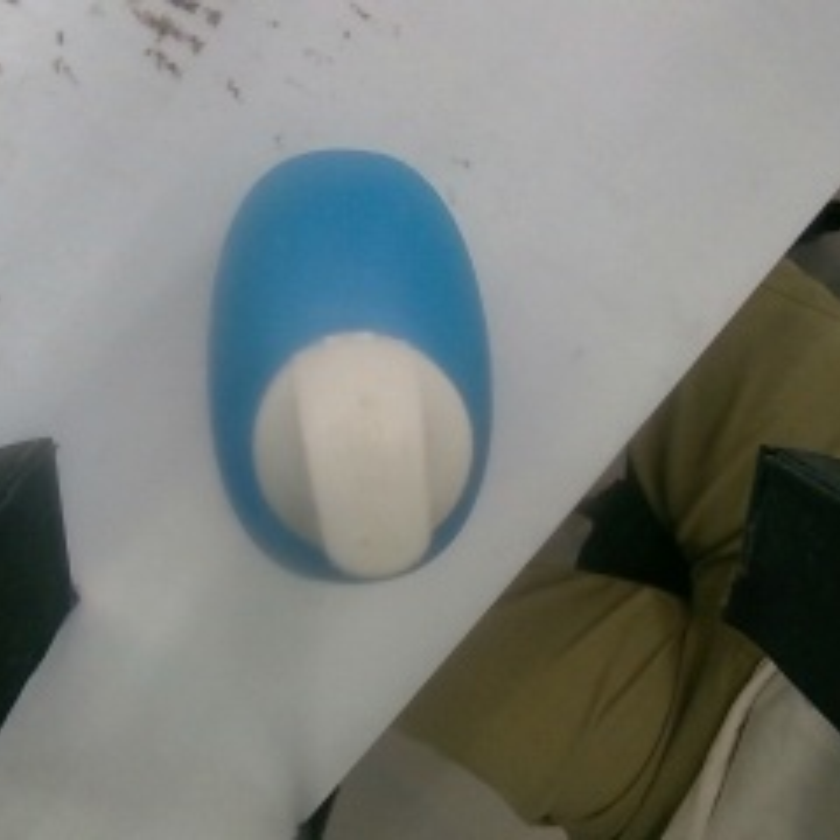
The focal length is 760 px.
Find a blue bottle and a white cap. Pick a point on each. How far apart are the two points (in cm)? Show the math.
Blue bottle: pixel (351, 369), depth ≈ 10.8 cm
White cap: pixel (362, 425), depth ≈ 10.5 cm
Difference across the image ≈ 0.8 cm
Depth difference = 10.8 − 10.5 = 0.3 cm
Straight-line distance = √(difference across the image² + depth difference²) = √(0.8² + 0.3²) = 0.9 cm
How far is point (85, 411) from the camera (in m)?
0.30
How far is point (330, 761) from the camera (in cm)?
33.3
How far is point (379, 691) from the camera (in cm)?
32.6
